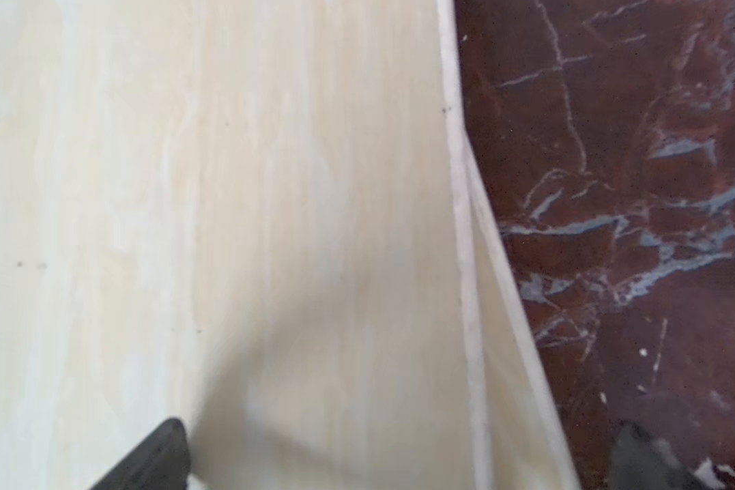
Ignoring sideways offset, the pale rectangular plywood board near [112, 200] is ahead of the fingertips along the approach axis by 0.034 metres.
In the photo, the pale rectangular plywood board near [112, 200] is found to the left of the gripper.
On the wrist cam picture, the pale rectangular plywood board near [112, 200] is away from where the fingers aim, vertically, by 0.033 metres up.
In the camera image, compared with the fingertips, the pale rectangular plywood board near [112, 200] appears higher.
